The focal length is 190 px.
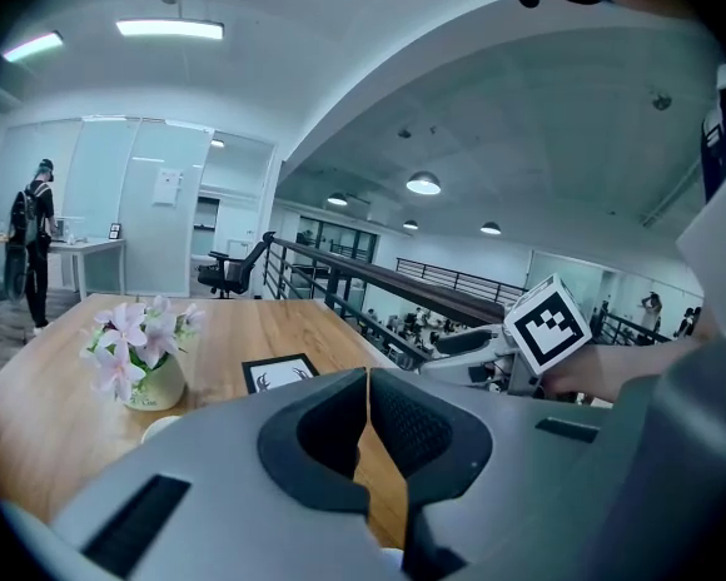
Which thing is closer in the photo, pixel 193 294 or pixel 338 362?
pixel 338 362

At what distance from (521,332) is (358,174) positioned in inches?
219.67

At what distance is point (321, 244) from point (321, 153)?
280.2cm

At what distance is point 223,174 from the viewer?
3.12 m

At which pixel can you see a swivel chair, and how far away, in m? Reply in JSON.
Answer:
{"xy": [232, 269], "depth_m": 1.933}

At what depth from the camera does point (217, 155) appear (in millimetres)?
2849

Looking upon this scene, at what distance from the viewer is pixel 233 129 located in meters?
1.78

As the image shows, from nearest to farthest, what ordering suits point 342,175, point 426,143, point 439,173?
1. point 426,143
2. point 439,173
3. point 342,175

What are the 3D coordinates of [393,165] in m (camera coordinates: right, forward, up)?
(0.715, 3.855, 2.900)

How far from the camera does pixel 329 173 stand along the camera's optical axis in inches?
189.18

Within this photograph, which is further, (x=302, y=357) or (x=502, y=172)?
(x=502, y=172)

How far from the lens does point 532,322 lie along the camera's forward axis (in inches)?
5.57

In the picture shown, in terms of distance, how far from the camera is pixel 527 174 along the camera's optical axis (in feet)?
8.83

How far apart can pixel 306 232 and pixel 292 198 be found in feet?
3.75

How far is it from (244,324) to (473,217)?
649.1 centimetres

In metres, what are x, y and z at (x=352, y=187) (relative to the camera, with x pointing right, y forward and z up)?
(-0.327, 5.224, 3.113)

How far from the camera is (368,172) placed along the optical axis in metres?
4.42

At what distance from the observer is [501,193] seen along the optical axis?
3.74 m
